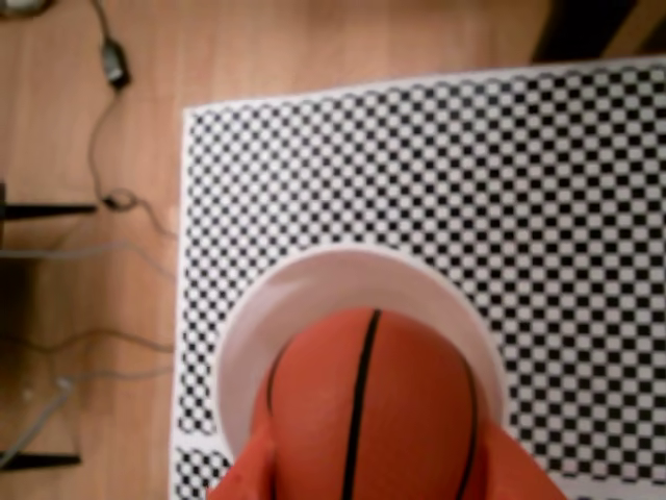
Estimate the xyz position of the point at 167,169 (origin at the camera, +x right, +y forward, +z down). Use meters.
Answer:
(-0.364, 0.803, -0.193)

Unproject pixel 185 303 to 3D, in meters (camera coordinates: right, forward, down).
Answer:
(-0.093, 0.230, 0.030)

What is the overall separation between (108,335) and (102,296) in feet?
0.302

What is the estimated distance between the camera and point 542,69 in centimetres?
18.8

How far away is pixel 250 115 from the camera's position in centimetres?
22.6

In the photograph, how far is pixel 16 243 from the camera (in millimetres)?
909

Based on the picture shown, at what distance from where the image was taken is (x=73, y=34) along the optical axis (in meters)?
0.876

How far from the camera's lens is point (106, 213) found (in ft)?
2.765

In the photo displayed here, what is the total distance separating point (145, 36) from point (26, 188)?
1.577 ft

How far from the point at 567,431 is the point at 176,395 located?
0.717 ft

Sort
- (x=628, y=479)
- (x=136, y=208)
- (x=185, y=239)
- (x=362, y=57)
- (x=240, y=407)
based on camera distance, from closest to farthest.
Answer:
(x=240, y=407) → (x=628, y=479) → (x=185, y=239) → (x=362, y=57) → (x=136, y=208)

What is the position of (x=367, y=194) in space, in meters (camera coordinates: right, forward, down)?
(0.021, 0.207, -0.036)

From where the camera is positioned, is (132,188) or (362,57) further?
(132,188)

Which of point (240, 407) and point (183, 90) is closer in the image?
point (240, 407)

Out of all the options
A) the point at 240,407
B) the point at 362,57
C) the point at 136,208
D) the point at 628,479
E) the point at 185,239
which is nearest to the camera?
the point at 240,407

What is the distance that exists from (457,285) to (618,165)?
0.097 meters

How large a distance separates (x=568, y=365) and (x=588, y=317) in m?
0.025

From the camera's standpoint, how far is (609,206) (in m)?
0.178

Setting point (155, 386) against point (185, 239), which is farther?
point (155, 386)

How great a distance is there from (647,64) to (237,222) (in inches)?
9.25

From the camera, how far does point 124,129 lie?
0.833m

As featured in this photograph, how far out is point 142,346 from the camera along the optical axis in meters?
0.804

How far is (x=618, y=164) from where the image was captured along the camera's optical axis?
17.8 cm
